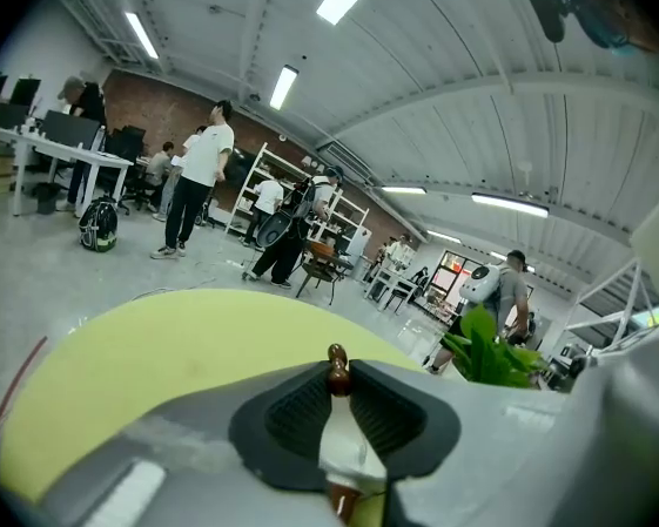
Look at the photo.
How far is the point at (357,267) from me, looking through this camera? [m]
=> 4.42 m
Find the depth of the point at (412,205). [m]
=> 4.23 m
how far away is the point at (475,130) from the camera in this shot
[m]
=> 1.40 m
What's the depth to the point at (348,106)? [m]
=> 2.16 m
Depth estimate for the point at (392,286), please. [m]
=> 3.05 m
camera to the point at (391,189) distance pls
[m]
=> 3.34 m
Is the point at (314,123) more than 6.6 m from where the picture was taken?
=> no
